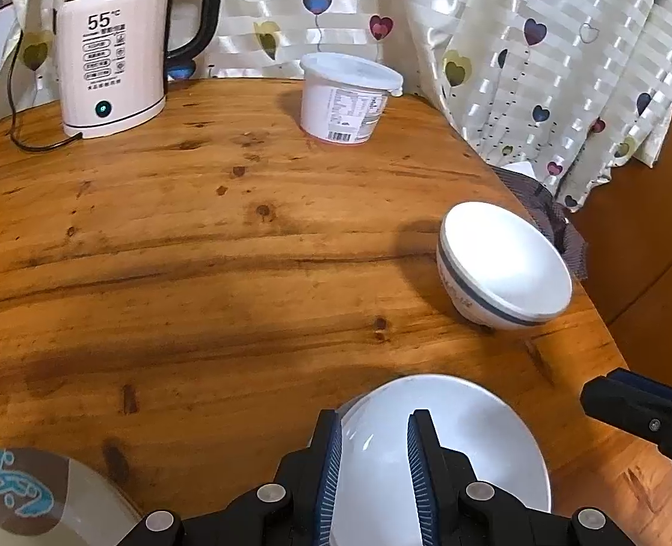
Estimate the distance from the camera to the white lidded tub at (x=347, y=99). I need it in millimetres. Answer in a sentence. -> The depth at the white lidded tub at (x=347, y=99) is 362 millimeters.
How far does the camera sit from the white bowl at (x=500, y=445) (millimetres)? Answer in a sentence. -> The estimated depth of the white bowl at (x=500, y=445) from the camera is 149 millimeters.
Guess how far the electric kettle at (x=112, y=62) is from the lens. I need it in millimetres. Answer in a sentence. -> The depth of the electric kettle at (x=112, y=62) is 300 millimeters.
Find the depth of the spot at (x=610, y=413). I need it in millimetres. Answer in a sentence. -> From where the picture was taken, the spot at (x=610, y=413) is about 116 millimeters away.
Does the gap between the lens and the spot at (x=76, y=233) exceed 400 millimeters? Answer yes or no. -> No.
